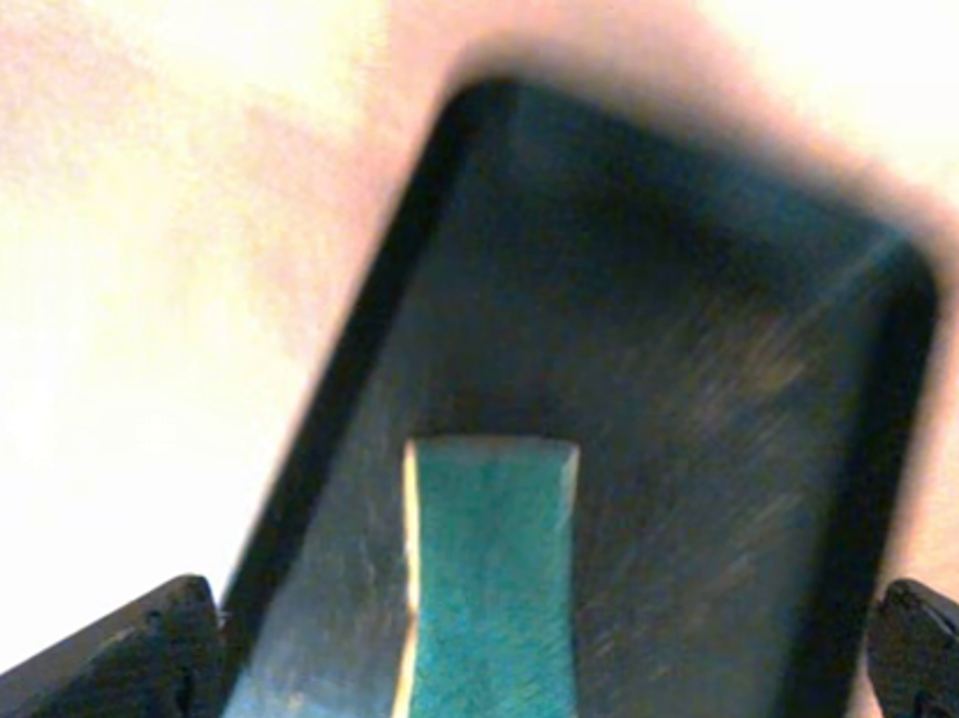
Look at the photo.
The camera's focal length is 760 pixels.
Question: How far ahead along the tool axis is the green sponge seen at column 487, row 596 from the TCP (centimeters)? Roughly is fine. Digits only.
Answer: 12

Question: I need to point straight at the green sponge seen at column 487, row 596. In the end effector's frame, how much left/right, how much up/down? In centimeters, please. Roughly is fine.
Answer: left: 2, down: 11

